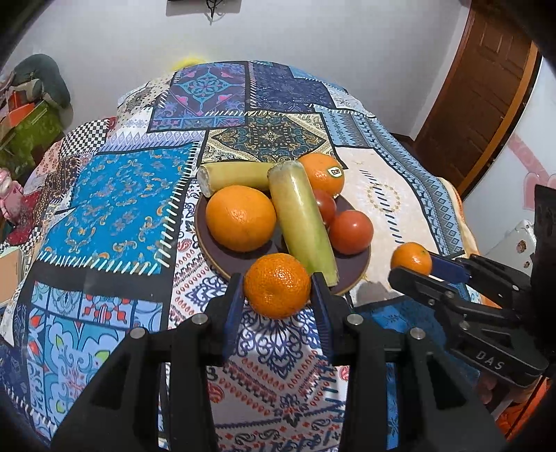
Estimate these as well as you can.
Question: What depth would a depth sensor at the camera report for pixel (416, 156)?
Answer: Approx. 178.1 cm

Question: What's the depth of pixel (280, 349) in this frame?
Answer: Approx. 15.0 cm

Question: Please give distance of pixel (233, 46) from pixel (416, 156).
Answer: Approx. 192.3 cm

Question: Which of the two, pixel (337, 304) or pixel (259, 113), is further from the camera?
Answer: Pixel (259, 113)

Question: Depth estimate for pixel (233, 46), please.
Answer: Approx. 90.0 cm

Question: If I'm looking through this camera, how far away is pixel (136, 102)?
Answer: Approx. 39.9 cm

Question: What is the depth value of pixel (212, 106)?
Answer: Approx. 38.4 cm

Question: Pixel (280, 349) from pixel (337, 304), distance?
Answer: Approx. 9.3 cm

